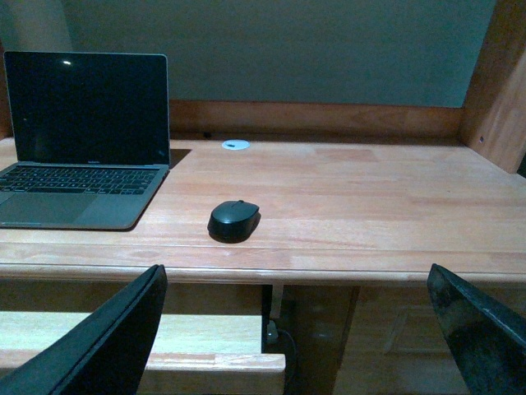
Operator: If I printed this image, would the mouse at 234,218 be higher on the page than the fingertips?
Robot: Yes.
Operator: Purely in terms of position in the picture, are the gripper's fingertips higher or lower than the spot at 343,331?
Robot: Higher.
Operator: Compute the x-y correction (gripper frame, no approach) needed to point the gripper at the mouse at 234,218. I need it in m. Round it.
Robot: Left 0.05 m; down 0.16 m.
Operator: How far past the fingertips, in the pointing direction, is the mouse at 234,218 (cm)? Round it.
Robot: ~28 cm.
